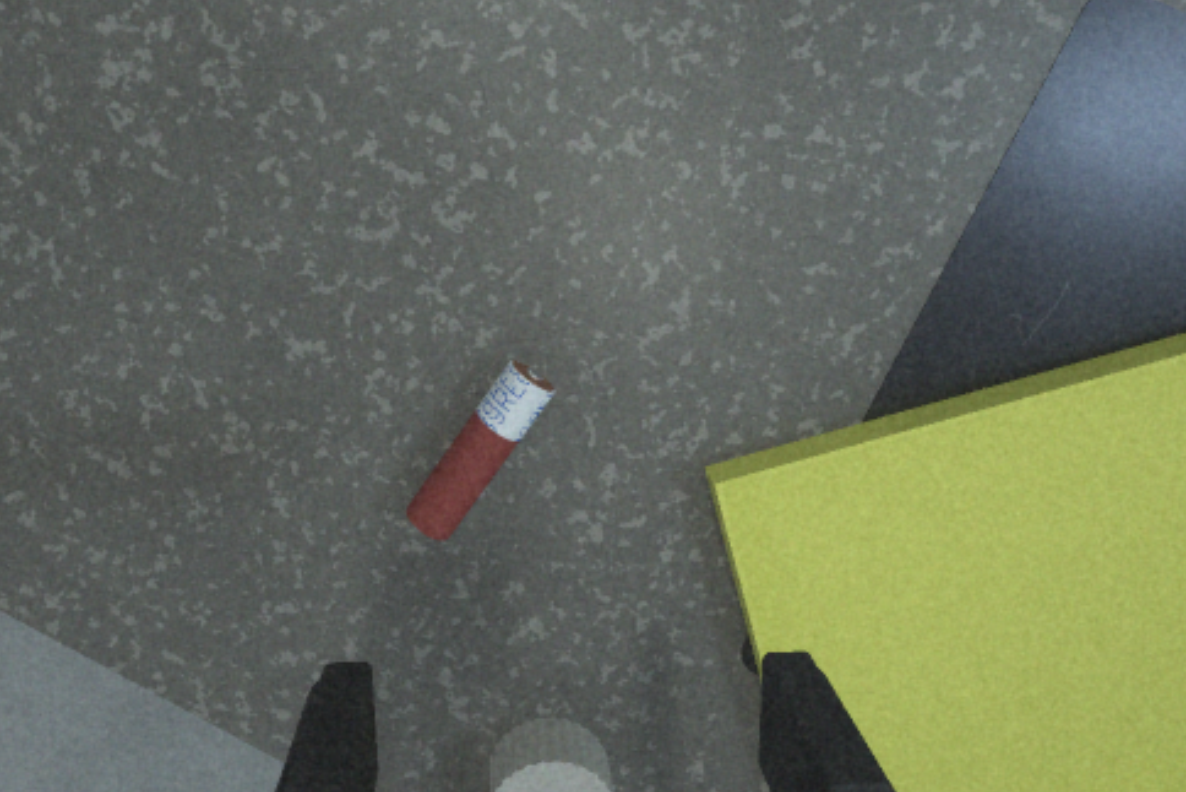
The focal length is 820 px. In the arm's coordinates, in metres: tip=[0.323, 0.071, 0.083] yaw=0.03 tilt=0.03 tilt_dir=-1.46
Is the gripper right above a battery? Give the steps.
Battery: pixel (479, 449)
Where the gripper would land: (533, 426)
Offset right in the picture ≈ -0.019 m
Offset up in the picture ≈ 0.000 m
Picture right, in the arm's axes = (cos(yaw), sin(yaw)) = (cos(0.03), sin(0.03)) = (1.000, 0.030)
Picture up, in the arm's axes = (-sin(yaw), cos(yaw)) = (-0.030, 1.000)
Move = offset right × picture right + offset up × picture up = -0.019 × (1.000, 0.030) + 0.000 × (-0.030, 1.000) = (-0.019, -0.001) m
Goal = tip + move = (0.323, 0.071) + (-0.019, -0.001) = (0.304, 0.070) m
Distance to move = √((-0.019)² + (-0.001)²) = 0.019 m
Lined up (within 0.02 m)? 0.019 < 0.02, so yes
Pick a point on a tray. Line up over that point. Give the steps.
Tray: pixel (1148, 574)
Where the gripper would land: (533, 426)
Offset right in the picture ≈ 0.222 m
Offset up in the picture ≈ -0.064 m
Picture right, in the arm's axes = (cos(yaw), sin(yaw)) = (cos(0.03), sin(0.03)) = (1.000, 0.030)
Picture up, in the arm's axes = (-sin(yaw), cos(yaw)) = (-0.030, 1.000)
Move = offset right × picture right + offset up × picture up = 0.222 × (1.000, 0.030) + (-0.064) × (-0.030, 1.000) = (0.224, -0.057) m
Goal = tip + move = (0.323, 0.071) + (0.224, -0.057) = (0.547, 0.014) m
Distance to move = √(0.224² + (-0.057)²) = 0.231 m
Lined up to begin with (within 0.02 m)? 0.231 ≥ 0.02, so no
